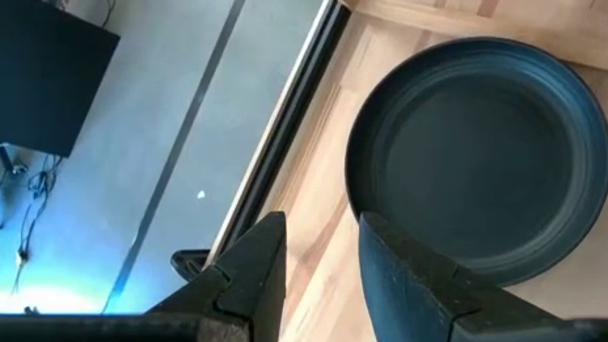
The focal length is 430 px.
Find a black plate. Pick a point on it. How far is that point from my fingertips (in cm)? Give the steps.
Where the fingertips would meet: pixel (328, 232), depth ≈ 11.0 cm
Black plate: pixel (478, 147), depth ≈ 33.9 cm
Forward = object depth − fingertip depth = 33.9 − 11.0 = 22.9 cm
Right of the fingertips ≈ 14.2 cm
Down from the fingertips ≈ -2.8 cm
Straight-line distance = √(forward² + right² + down²) = √(22.9² + 14.2² + (-2.8)²) = 27.1 cm
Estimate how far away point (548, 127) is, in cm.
30.9
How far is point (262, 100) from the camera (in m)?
1.70
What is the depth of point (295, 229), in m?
0.44
